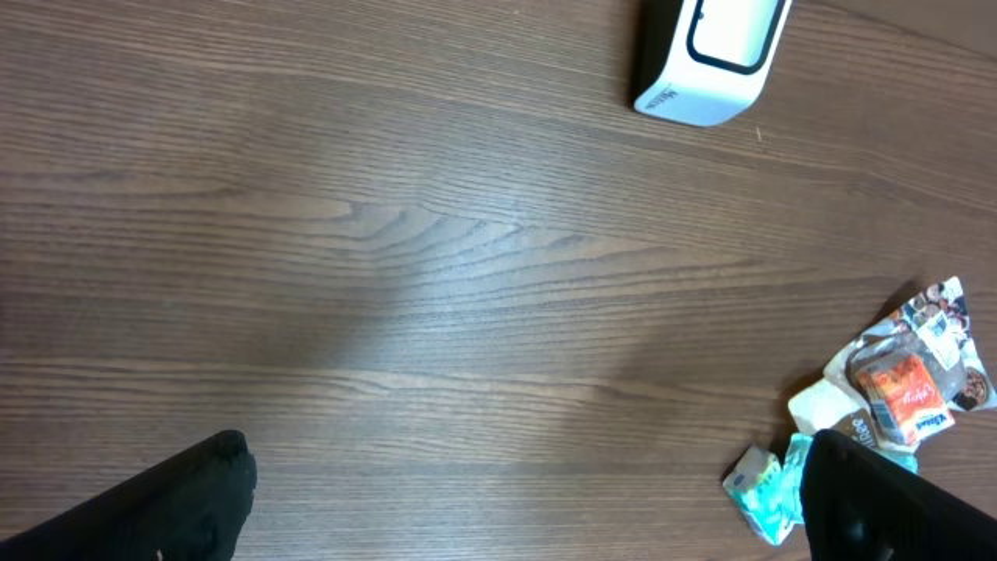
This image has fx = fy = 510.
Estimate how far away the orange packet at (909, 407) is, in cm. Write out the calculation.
Physical size ≈ 8.3 cm
Edges: (884, 356), (925, 439)
Size in pixels = √((925 - 884)² + (439 - 356)²) = 93 px
Distance from the camera = focal length · physical size / size in pixels = 510 · 8.3 / 93 = 45.5 cm
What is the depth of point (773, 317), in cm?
48.0
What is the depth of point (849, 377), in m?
0.490
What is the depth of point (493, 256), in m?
0.402
